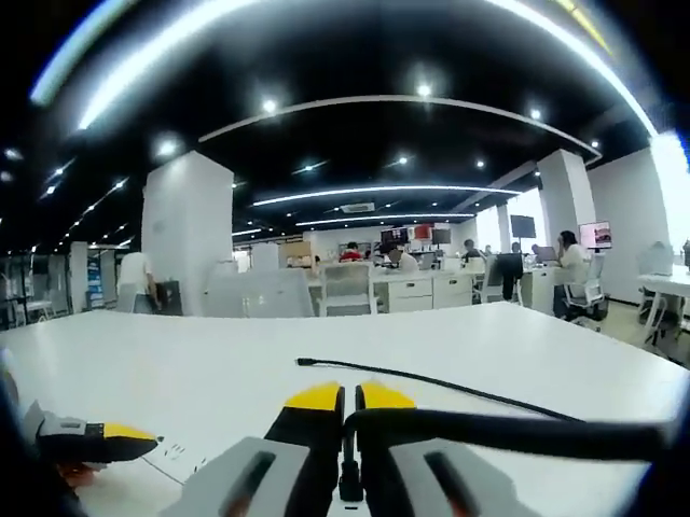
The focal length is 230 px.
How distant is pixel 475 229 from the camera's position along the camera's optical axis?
5136mm

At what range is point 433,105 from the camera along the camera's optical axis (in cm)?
216.3

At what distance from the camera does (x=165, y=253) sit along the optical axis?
209.8cm

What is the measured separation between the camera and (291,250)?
9.129 feet

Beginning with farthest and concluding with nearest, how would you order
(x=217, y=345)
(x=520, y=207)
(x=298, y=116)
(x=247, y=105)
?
(x=520, y=207)
(x=298, y=116)
(x=247, y=105)
(x=217, y=345)

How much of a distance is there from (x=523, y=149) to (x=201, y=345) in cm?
479.9

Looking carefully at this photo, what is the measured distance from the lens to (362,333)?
518mm

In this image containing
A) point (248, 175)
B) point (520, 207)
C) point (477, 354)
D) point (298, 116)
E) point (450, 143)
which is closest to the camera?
point (477, 354)

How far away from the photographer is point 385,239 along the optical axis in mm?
4696

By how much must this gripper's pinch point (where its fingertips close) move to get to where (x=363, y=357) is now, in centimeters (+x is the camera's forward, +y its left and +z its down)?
(25.3, -1.7, 9.3)

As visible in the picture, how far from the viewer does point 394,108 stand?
230.9 centimetres

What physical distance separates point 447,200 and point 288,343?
539.4 centimetres

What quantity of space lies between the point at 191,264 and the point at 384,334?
8.292 feet

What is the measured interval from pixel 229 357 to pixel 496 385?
0.453 m

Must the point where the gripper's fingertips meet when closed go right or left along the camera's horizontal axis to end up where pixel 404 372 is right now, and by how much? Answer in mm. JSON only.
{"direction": "right", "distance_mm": 73}

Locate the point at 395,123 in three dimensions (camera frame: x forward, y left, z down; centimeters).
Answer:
(265.5, -66.2, -209.6)

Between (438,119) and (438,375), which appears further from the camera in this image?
(438,119)

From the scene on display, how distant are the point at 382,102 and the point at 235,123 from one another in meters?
1.773

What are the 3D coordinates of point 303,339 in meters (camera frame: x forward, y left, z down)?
(0.494, 0.100, 0.153)

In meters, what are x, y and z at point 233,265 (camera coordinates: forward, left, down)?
(2.272, 1.250, -0.076)

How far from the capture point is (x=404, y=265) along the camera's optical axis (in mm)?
3584

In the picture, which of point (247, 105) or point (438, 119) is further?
point (438, 119)

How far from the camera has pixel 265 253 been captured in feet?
6.799

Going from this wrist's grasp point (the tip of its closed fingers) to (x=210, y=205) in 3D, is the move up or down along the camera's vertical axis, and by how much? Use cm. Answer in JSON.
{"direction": "up", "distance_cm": 94.6}

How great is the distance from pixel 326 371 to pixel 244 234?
5.335 metres

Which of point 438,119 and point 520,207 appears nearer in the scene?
point 438,119

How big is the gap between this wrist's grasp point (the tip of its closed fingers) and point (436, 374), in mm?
216
